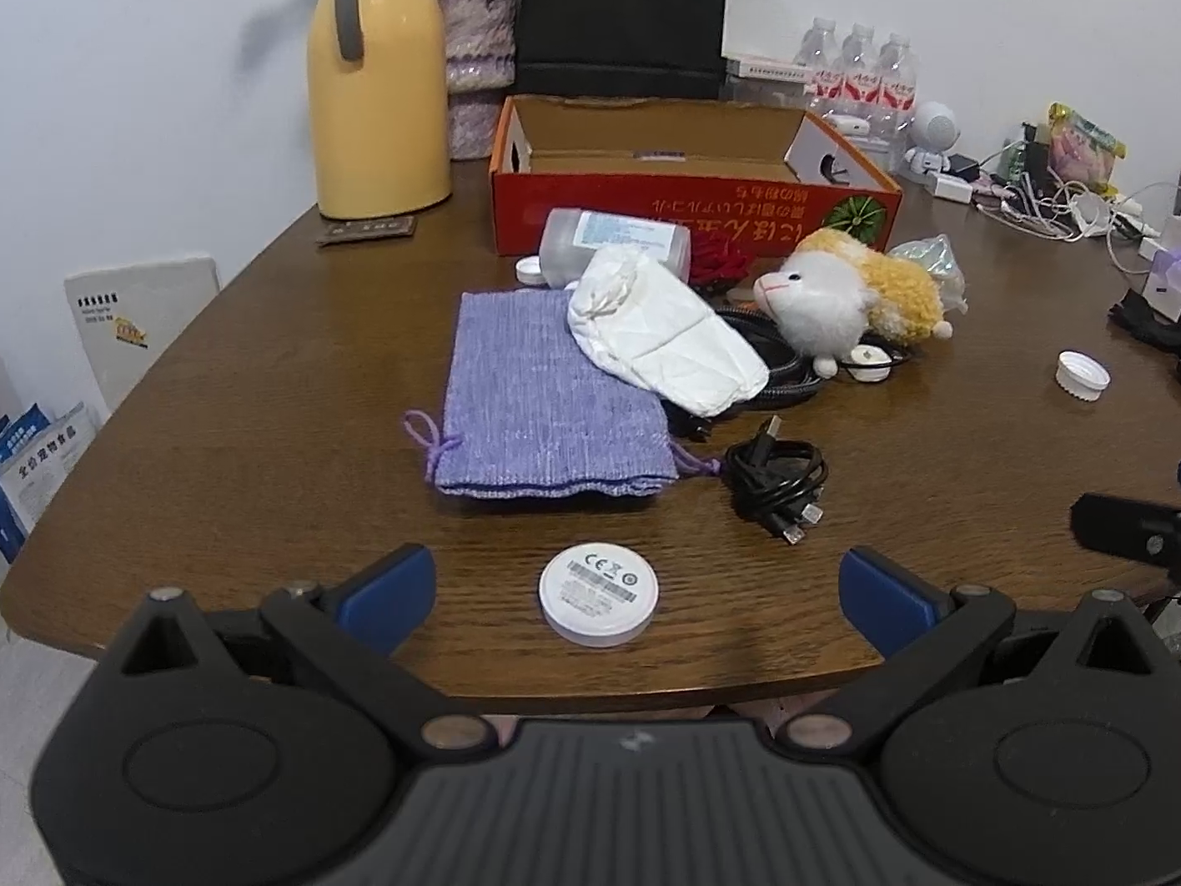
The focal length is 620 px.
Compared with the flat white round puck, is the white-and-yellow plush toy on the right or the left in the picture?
right
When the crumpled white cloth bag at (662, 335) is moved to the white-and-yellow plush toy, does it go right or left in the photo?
right
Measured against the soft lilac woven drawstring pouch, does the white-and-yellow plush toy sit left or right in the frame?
right
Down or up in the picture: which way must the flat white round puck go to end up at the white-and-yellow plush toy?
up
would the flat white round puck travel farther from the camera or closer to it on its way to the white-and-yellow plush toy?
farther
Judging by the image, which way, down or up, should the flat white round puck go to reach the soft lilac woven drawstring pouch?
up
